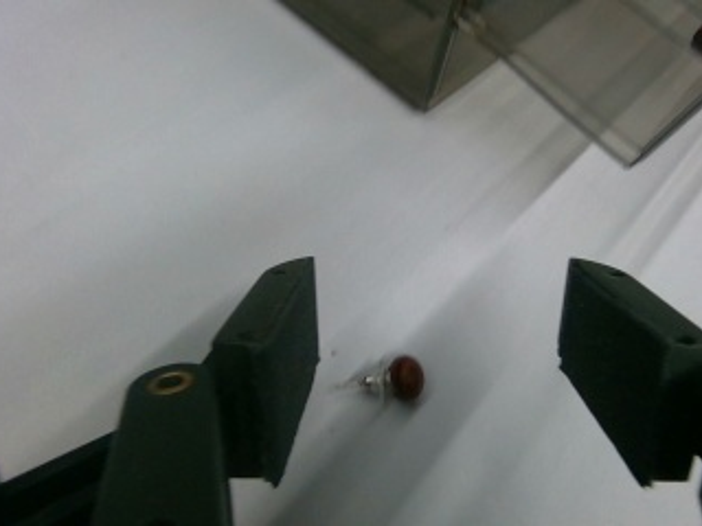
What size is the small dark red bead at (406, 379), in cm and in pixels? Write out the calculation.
Physical size ~ 1.1 cm
Opposite edges: (406, 356), (406, 399)
Apparent size = 399 - 356 = 43 px
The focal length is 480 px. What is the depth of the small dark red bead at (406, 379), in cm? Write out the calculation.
Depth = focal length * physical size / apparent size = 480 * 1.1 / 43 = 12.3 cm
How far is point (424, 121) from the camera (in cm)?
16.5
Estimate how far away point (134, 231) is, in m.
0.131
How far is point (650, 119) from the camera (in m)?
0.113
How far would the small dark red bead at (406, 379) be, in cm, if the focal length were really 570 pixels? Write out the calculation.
Depth = focal length * physical size / apparent size = 570 * 1.1 / 43 = 14.6 cm
